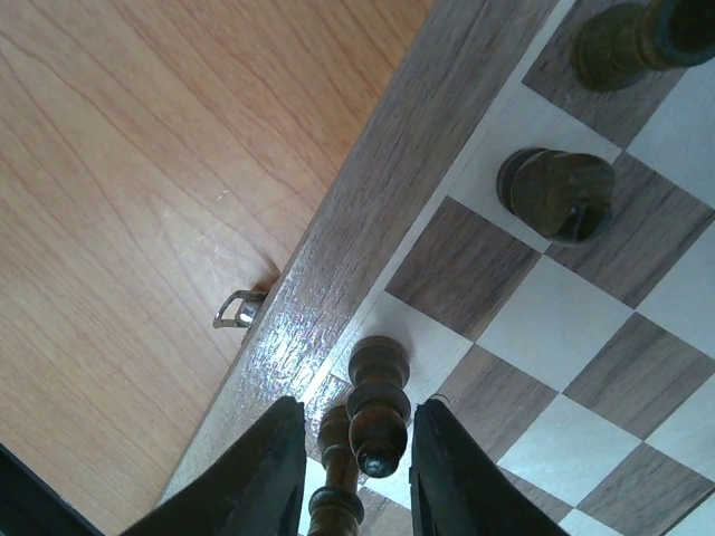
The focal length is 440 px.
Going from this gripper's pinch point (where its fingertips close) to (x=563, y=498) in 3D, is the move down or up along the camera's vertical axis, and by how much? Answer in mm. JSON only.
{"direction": "down", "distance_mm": 39}

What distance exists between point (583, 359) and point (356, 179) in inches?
3.14

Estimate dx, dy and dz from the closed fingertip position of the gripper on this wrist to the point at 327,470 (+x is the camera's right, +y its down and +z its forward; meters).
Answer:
(-0.009, 0.020, 0.019)

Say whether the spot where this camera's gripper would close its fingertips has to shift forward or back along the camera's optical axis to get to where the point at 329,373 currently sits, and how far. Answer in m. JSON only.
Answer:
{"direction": "forward", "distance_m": 0.034}

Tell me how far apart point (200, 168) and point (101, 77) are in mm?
39

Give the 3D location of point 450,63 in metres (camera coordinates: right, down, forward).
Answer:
(0.021, -0.047, 0.101)

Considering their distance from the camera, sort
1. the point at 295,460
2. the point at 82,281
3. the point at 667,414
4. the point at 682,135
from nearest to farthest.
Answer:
1. the point at 295,460
2. the point at 682,135
3. the point at 667,414
4. the point at 82,281

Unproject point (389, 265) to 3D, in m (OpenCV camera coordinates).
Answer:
(0.008, -0.001, 0.117)

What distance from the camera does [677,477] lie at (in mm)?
130

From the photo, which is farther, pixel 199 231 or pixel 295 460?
pixel 199 231

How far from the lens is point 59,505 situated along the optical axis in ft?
0.71

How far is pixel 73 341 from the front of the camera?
16.0cm

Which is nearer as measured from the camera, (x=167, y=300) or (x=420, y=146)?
(x=420, y=146)

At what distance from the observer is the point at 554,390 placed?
12.5 cm

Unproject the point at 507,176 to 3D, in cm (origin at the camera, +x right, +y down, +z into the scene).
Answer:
(3.5, -2.1, 10.1)

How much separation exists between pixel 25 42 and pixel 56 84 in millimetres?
13

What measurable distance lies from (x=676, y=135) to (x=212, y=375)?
158mm

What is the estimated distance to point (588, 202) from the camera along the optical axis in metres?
0.07

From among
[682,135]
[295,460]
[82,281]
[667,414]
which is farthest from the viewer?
[82,281]

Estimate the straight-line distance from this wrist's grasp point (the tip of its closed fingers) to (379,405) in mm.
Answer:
5

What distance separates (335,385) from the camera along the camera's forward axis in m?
0.13

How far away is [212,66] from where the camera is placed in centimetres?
12.8

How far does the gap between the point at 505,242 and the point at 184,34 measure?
0.11 m

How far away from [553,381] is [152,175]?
13.7cm

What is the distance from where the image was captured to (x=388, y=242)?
0.12m

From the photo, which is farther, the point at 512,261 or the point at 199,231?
the point at 199,231

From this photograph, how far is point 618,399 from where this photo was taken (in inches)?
4.88
